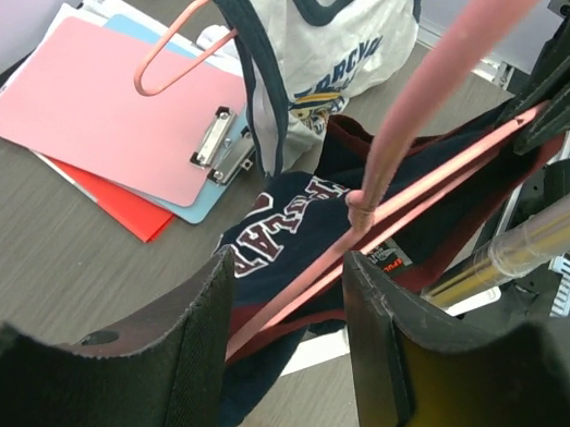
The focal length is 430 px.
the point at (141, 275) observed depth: 55.4 cm.
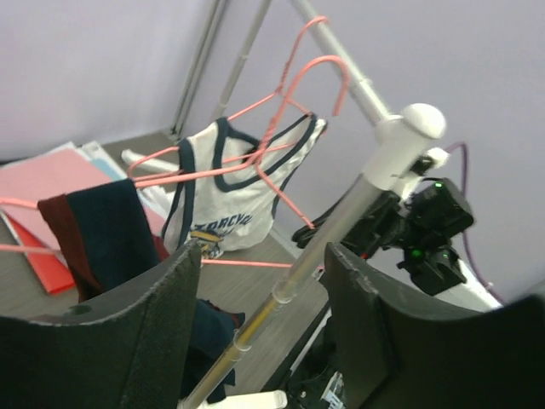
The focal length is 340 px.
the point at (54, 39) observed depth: 62.7 cm.
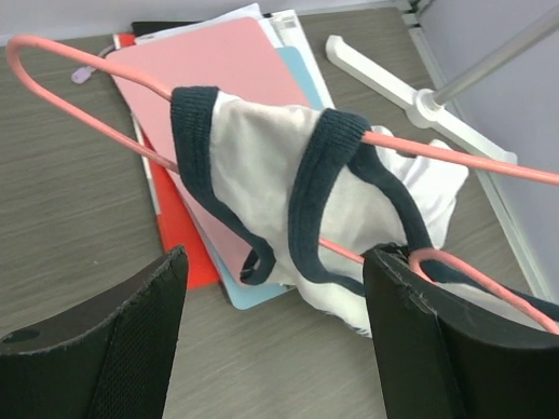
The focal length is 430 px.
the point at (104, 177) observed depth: 47.3 cm.
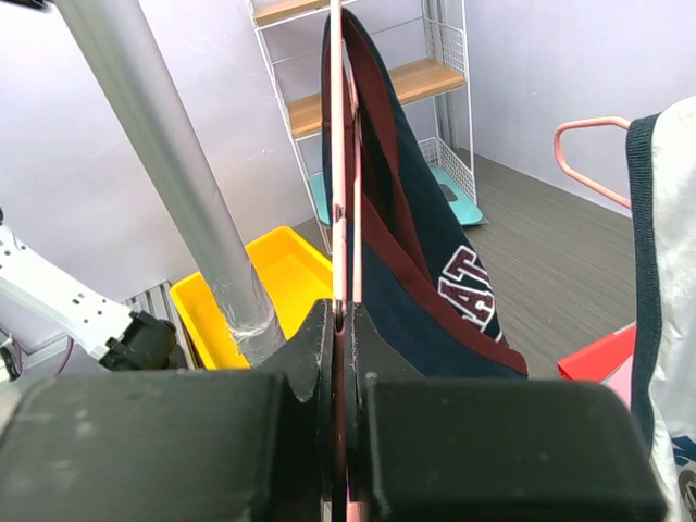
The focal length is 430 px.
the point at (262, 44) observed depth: 72.6 cm.
